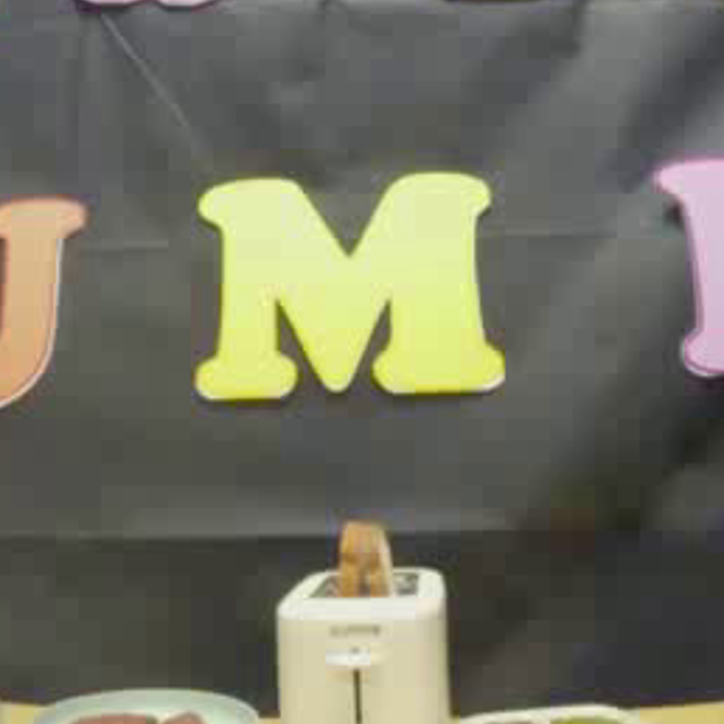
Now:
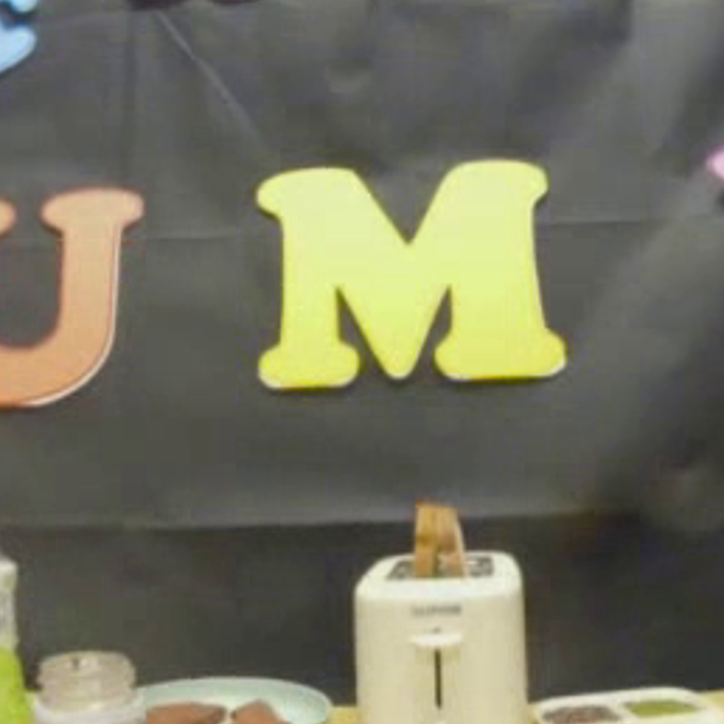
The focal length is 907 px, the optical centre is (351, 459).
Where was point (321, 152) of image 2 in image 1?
[264, 163]
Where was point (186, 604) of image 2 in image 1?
[120, 614]
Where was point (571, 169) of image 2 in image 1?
[515, 182]
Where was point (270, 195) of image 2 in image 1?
[212, 205]
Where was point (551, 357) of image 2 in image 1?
[490, 371]
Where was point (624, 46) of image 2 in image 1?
[574, 57]
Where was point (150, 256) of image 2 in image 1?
[91, 266]
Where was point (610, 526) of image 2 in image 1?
[544, 542]
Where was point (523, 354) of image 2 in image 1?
[462, 368]
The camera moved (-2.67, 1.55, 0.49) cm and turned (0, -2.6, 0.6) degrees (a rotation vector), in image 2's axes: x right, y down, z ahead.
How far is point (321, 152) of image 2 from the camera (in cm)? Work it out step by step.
In image 1: (264, 163)
Lens distortion: too large to triangulate
Estimated depth ~ 101.0 cm
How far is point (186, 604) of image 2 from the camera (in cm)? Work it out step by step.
In image 1: (120, 614)
Lens distortion: too large to triangulate
Estimated depth ~ 97.2 cm
